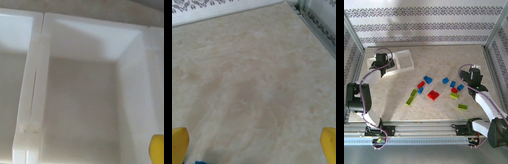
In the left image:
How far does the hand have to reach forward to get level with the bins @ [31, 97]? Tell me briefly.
Roughly 2.4 in.
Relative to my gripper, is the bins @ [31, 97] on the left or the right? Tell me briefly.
Left for the bins @ [31, 97].
